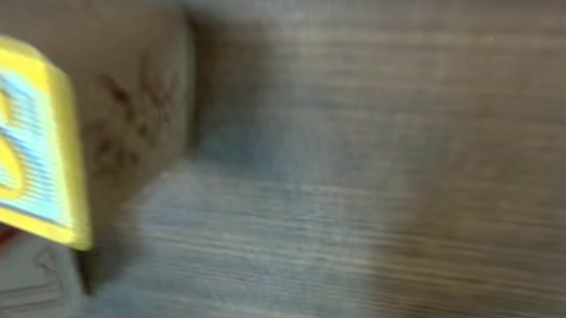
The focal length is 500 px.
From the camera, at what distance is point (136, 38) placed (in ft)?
0.25

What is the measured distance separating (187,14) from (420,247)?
0.183 feet

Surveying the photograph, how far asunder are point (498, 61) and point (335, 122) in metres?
0.03

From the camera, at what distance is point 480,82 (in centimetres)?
7.0

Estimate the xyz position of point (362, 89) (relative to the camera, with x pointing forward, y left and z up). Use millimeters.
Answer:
(78, -13, 11)

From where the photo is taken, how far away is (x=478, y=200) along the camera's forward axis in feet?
0.26

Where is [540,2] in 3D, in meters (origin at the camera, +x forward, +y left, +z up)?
(0.063, -0.034, 0.021)

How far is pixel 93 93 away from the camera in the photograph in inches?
2.79

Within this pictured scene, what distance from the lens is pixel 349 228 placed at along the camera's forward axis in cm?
9.0

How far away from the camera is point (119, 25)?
0.08 metres

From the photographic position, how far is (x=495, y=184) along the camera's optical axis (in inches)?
2.98

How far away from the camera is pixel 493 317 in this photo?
0.285 ft

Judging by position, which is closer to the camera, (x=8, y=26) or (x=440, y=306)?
(x=8, y=26)

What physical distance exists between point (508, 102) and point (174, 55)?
2.07 inches

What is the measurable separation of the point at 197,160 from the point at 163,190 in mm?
12

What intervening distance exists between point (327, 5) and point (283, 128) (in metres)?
0.02

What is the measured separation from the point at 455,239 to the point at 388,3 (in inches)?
1.61

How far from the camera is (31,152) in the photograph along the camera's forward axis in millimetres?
72

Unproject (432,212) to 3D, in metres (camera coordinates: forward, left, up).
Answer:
(0.082, -0.026, -0.009)

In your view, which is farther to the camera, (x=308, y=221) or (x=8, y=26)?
(x=308, y=221)
